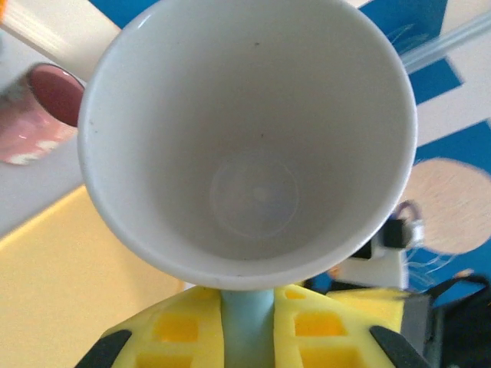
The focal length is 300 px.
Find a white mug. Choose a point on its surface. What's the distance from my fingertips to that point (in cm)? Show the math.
Where the fingertips would meet: at (250, 295), depth ~ 9.4 cm
White mug: at (248, 126), depth ~ 13.2 cm
Ahead = object depth - fingertip depth = 13.2 - 9.4 = 3.8 cm
Right of the fingertips ~ -0.1 cm
Down from the fingertips ~ -6.0 cm
Total distance = sqrt(ahead**2 + right**2 + down**2) = sqrt(3.8**2 + (-0.1)**2 + (-6.0)**2) = 7.1 cm
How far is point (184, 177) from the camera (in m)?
0.123
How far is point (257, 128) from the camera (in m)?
0.133
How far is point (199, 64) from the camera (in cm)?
10.2
